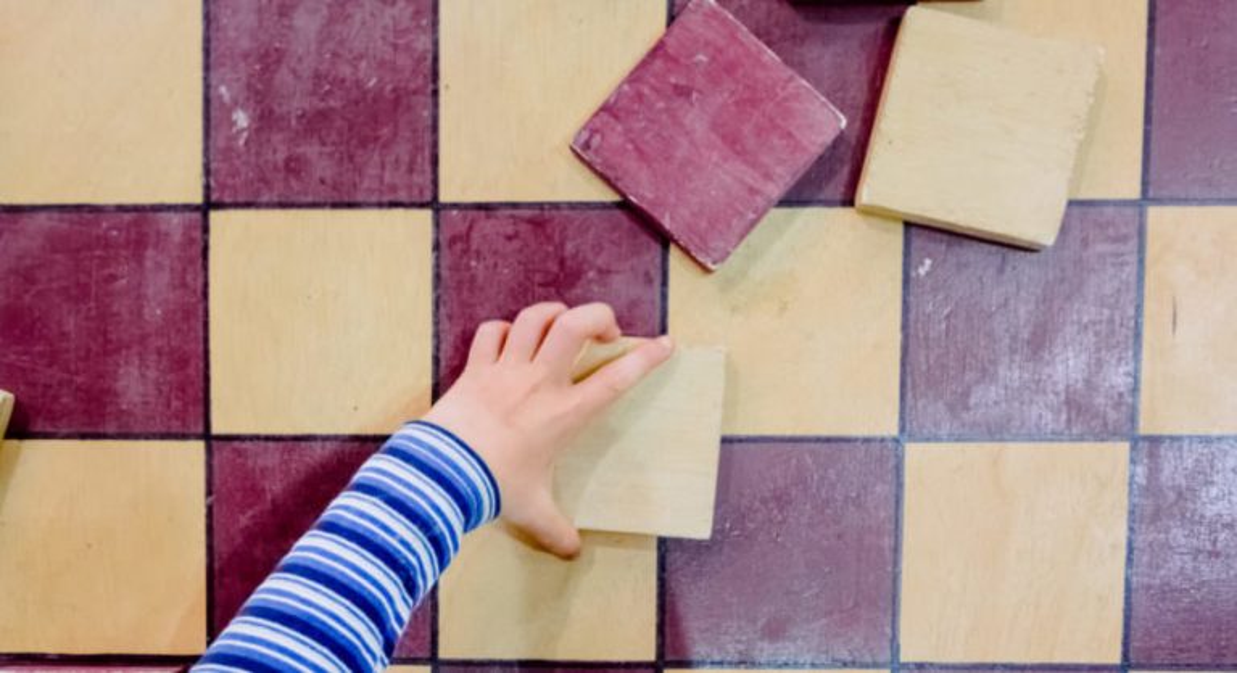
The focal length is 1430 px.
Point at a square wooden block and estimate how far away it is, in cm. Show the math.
Location: (978, 129)
Edge pixels: (897, 216), (1065, 42)
Size in pixels = sqrt((1065 - 897)^2 + (216 - 42)^2) = 242 px
Actual size ≈ 11.5 cm
Depth = focal length * actual size / size in pixels = 1430 * 11.5 / 242 = 68.0 cm
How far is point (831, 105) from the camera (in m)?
0.691
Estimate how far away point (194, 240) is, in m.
0.711
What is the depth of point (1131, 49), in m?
0.691
